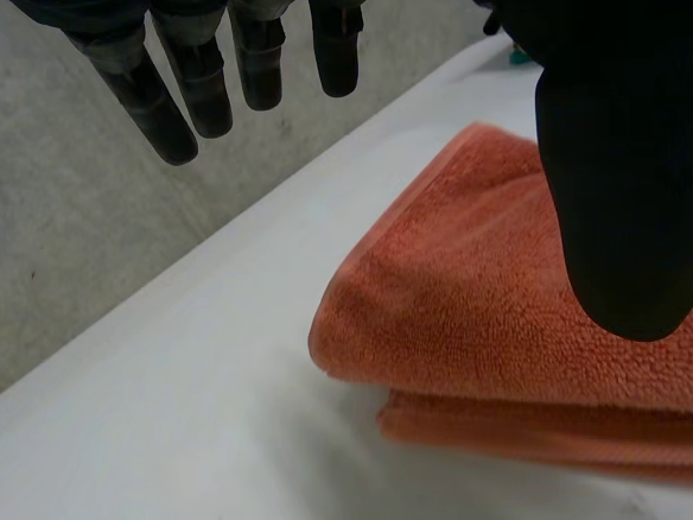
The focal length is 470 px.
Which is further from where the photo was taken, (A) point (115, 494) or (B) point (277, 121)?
(B) point (277, 121)

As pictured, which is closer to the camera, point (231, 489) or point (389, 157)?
point (231, 489)

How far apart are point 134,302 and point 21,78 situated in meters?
0.306

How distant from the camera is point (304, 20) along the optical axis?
0.738 m

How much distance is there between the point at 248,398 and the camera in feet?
1.041

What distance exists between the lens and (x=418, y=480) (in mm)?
209

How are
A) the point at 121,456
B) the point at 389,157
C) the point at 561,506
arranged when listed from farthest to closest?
1. the point at 389,157
2. the point at 121,456
3. the point at 561,506

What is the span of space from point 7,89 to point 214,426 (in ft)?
1.717

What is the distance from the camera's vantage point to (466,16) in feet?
2.900

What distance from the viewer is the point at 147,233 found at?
0.686 metres

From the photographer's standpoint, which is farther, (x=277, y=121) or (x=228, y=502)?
(x=277, y=121)

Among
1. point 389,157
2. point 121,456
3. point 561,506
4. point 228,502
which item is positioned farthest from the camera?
point 389,157

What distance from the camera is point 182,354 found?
0.424 meters

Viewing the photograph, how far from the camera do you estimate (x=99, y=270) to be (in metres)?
0.665

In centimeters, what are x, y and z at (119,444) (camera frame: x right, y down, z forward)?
(-17.4, 14.1, 35.1)

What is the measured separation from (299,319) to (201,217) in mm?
411

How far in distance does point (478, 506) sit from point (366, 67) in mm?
753

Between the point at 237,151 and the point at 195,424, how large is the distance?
0.495 meters

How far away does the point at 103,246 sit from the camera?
0.660 metres

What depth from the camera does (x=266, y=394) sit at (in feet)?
1.021

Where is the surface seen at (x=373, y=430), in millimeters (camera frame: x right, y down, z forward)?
(14, 90, 244)

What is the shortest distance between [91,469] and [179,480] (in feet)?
0.348

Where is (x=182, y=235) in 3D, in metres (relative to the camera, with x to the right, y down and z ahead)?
(-0.250, -0.037, 0.711)
